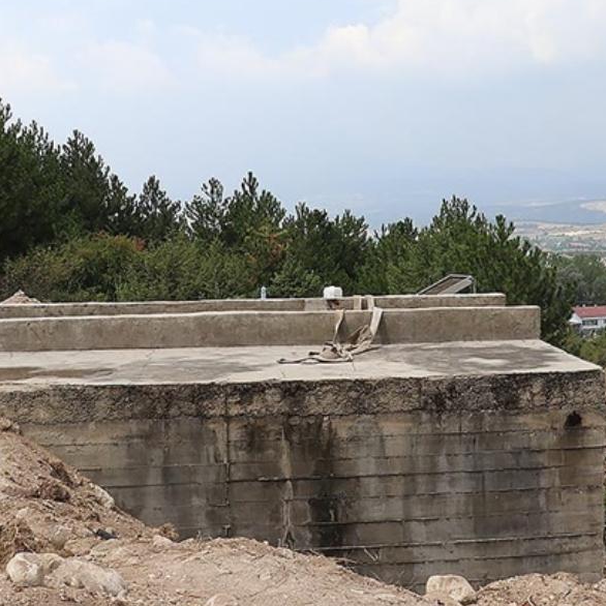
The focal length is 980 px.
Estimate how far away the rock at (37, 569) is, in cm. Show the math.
Endpoints: (5, 565), (58, 567)
Actual size ≈ 26.0 cm
Size in the image = sqrt((58 - 5)^2 + (567 - 565)^2) = 53 px
Distance = focal length * actual size / size in the image = 980 * 26.0 / 53 = 480.8 cm
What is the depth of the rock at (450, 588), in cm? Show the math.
Endpoints: (425, 584), (477, 594)
Actual size ≈ 35.2 cm
Size in the image = sqrt((477 - 425)^2 + (594 - 584)^2) = 53 px
Distance = focal length * actual size / size in the image = 980 * 35.2 / 53 = 650.9 cm
